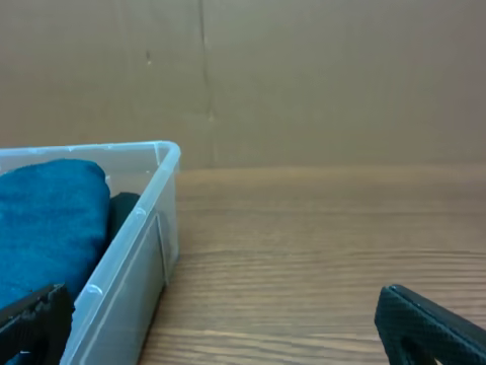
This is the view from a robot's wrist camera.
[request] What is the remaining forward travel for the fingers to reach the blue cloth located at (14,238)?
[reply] Roughly 15.0cm
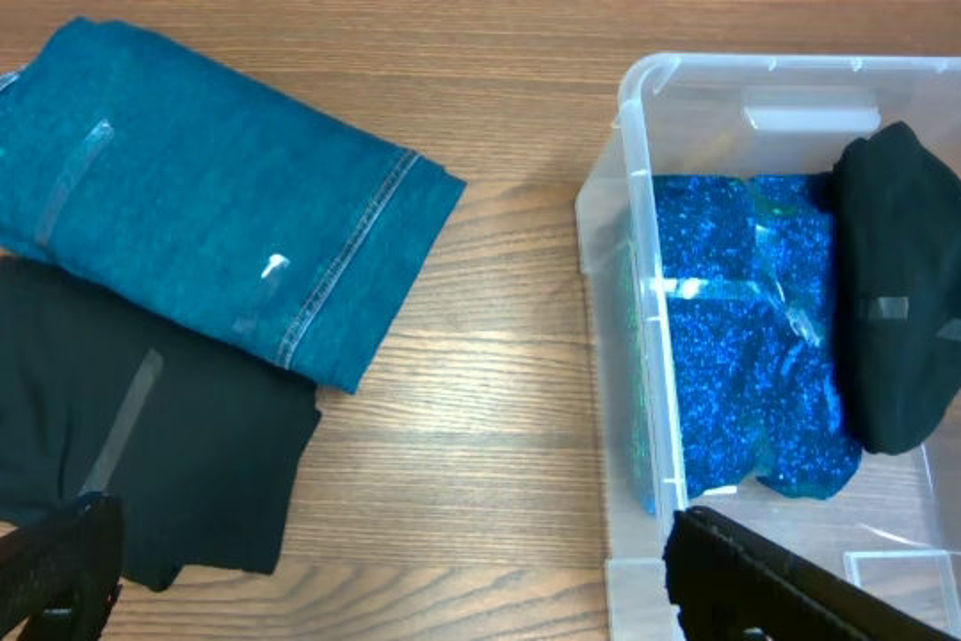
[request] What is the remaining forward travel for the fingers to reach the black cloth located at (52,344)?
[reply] Roughly 25.4cm
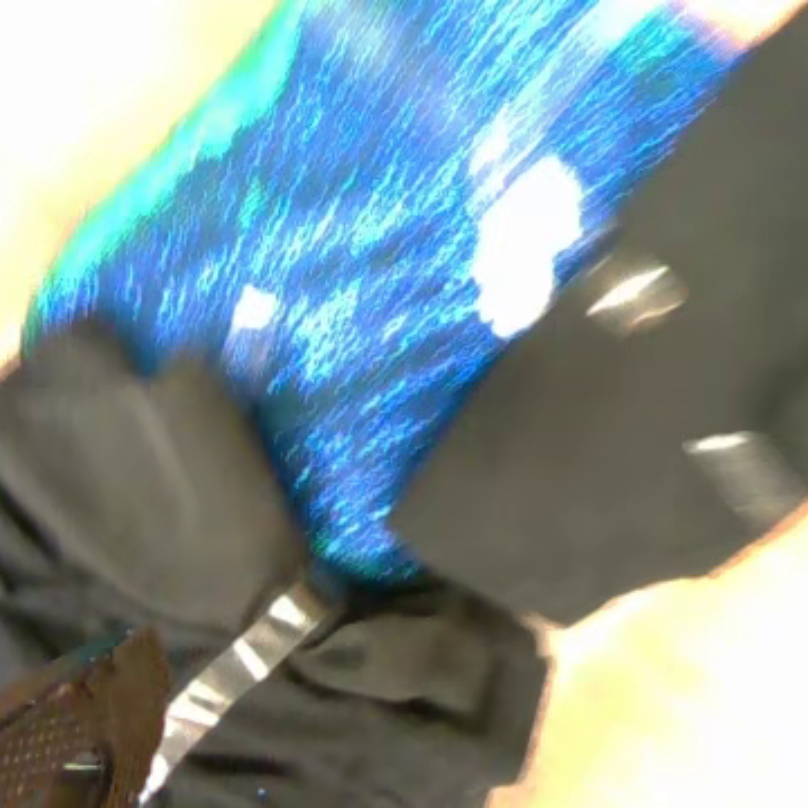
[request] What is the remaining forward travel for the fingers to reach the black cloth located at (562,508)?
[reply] Roughly 10.4cm
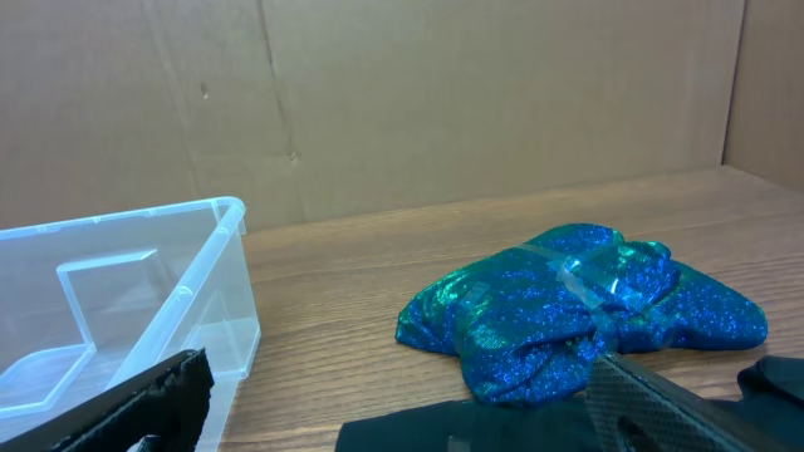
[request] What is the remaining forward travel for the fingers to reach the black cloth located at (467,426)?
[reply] Roughly 11.1cm
